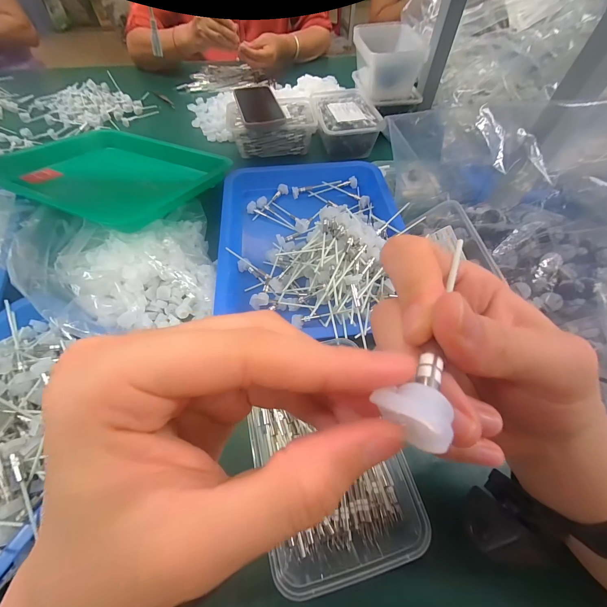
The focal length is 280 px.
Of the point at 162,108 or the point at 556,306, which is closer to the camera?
the point at 556,306

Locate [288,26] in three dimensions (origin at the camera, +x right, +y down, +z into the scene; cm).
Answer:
(-4.5, -82.7, 84.1)

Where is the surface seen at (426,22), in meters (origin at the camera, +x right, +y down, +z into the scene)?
(0.253, -0.576, 0.579)

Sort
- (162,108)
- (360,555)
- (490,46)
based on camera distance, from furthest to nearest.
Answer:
(162,108)
(490,46)
(360,555)

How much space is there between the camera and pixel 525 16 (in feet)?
1.756

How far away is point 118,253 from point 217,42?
0.614 m

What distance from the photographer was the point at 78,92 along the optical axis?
66.1cm

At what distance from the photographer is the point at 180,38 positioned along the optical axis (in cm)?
69.4

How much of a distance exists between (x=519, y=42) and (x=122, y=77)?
91.9cm

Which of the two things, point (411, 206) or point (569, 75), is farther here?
point (411, 206)

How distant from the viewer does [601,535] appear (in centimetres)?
15.7

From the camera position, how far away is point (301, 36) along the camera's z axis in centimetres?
77.0

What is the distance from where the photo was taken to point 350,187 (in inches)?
19.44

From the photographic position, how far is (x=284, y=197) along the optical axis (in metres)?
0.480

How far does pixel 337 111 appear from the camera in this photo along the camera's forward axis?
0.540 meters

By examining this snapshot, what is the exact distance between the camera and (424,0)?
567mm

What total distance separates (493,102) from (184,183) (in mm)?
572

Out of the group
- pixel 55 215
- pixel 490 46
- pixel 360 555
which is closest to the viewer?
pixel 360 555

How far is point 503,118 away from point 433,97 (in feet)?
0.512

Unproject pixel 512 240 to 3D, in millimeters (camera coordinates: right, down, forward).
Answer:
(233, -70, 316)

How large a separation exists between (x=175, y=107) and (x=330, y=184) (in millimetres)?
484

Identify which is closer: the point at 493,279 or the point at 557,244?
the point at 493,279

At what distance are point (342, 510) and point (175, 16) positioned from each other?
3.792 ft
